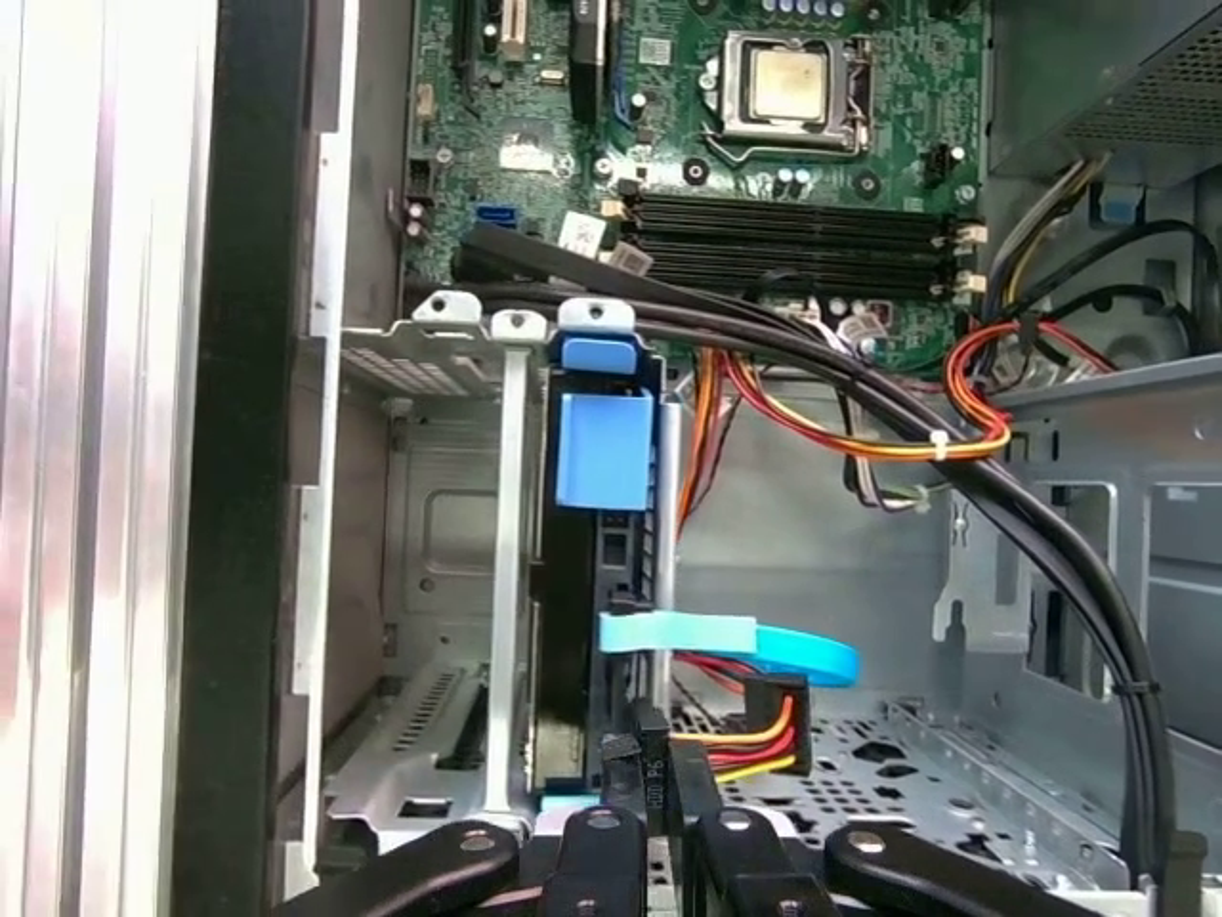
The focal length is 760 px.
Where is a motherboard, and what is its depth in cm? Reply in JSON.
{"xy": [711, 144], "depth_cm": 31.8}
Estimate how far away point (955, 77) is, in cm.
32.9
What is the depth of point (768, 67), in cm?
31.7
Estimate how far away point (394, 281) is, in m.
0.300
